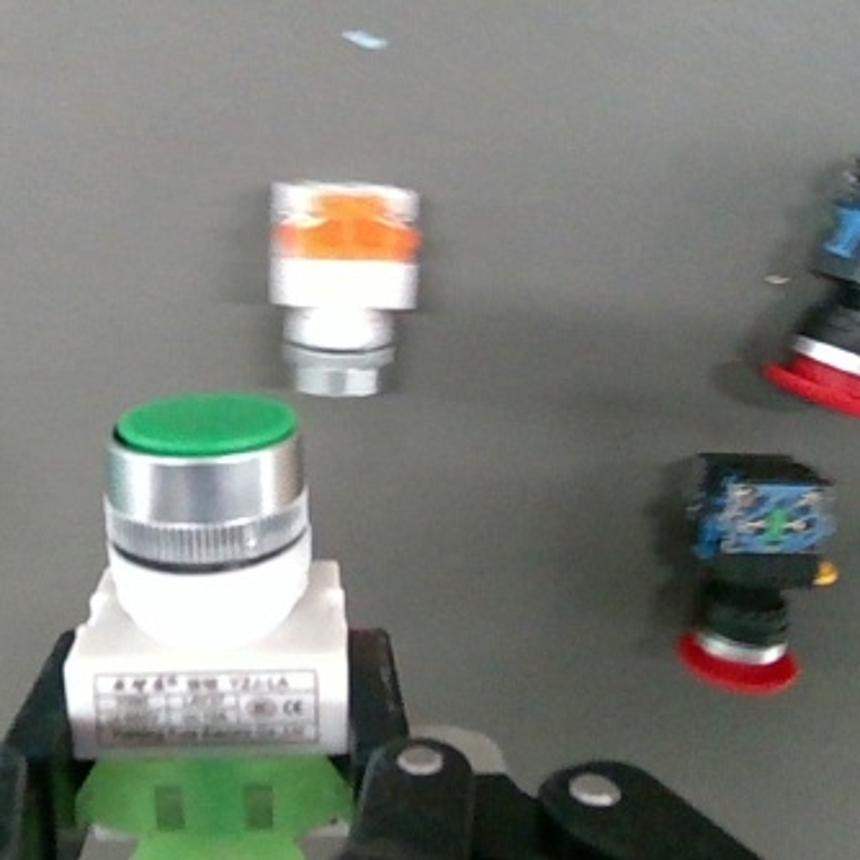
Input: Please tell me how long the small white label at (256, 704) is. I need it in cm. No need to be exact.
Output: About 3 centimetres, I think.
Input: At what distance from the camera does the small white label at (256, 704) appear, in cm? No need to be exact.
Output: It's about 13 centimetres away.
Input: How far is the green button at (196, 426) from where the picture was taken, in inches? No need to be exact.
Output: Somewhere near 5 inches.
